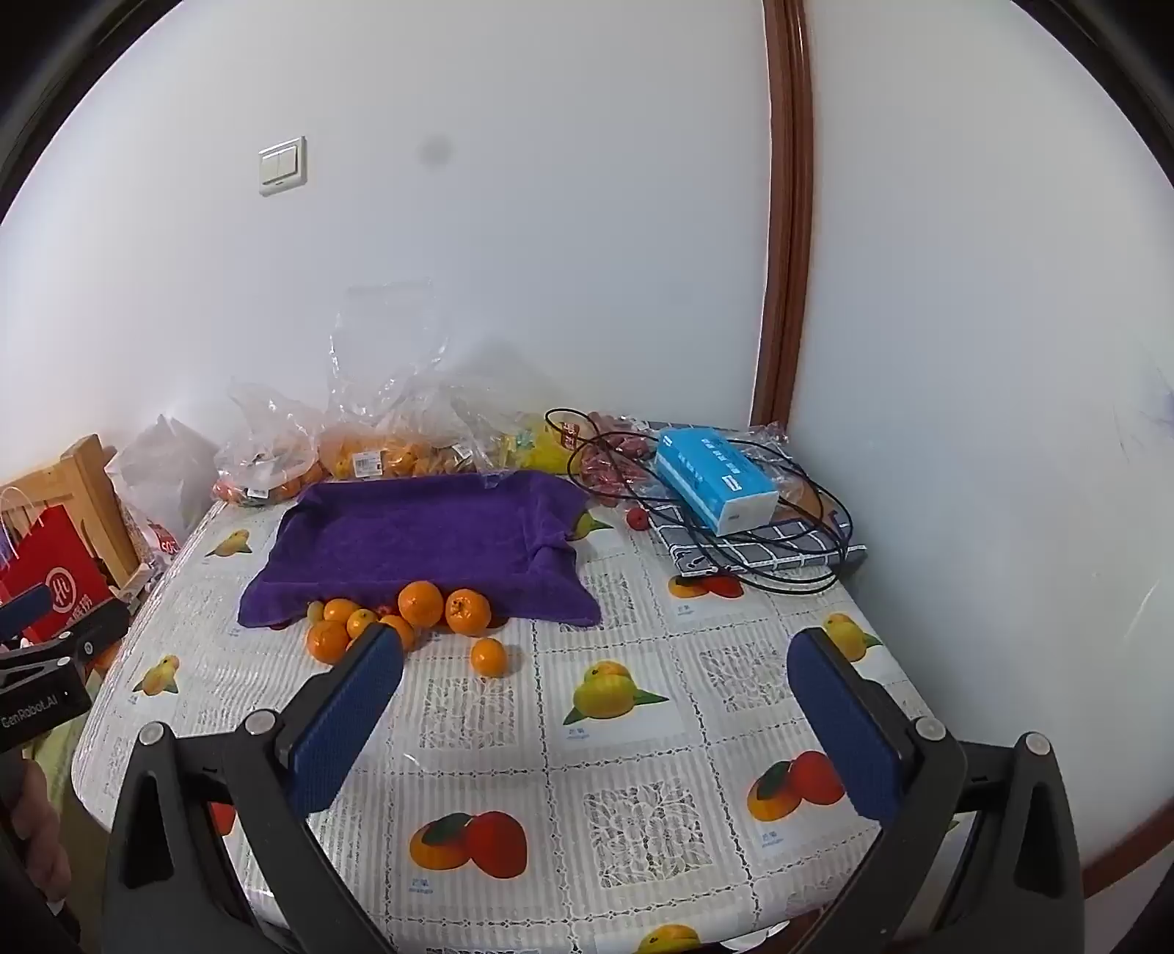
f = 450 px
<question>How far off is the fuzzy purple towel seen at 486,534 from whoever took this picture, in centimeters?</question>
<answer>52.6 centimeters</answer>
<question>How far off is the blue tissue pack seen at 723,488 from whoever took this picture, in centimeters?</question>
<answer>49.8 centimeters</answer>
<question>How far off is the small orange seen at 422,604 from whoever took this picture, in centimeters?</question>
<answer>37.6 centimeters</answer>
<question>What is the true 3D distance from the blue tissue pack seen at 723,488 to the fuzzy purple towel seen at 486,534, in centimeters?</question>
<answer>28.1 centimeters</answer>
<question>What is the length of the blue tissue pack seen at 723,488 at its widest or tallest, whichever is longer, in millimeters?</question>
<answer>175 millimeters</answer>
